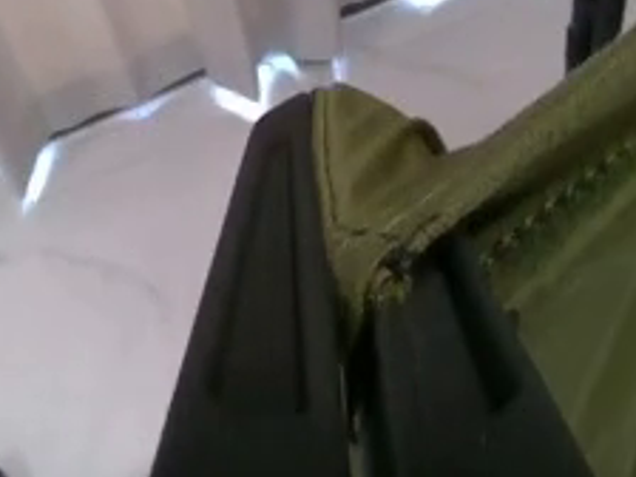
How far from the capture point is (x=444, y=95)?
58.67 inches

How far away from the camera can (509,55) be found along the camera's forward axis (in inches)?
60.26

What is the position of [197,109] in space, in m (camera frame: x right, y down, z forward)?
(-0.205, -0.220, 1.536)

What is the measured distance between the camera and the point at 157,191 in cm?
142.5

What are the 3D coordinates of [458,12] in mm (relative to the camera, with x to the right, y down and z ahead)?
(246, -399, 1610)

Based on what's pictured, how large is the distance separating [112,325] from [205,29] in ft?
1.609

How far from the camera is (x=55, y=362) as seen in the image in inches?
49.30

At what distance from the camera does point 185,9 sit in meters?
1.448

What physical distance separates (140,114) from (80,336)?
43.1 centimetres

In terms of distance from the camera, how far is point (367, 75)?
1533mm

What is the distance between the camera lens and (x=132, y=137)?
1509mm

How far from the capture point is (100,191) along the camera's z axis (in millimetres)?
1438

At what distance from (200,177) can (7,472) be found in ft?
1.713

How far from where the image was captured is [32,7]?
1.324 m

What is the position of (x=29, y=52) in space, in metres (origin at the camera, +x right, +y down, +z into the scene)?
(-0.447, -0.289, 1.377)
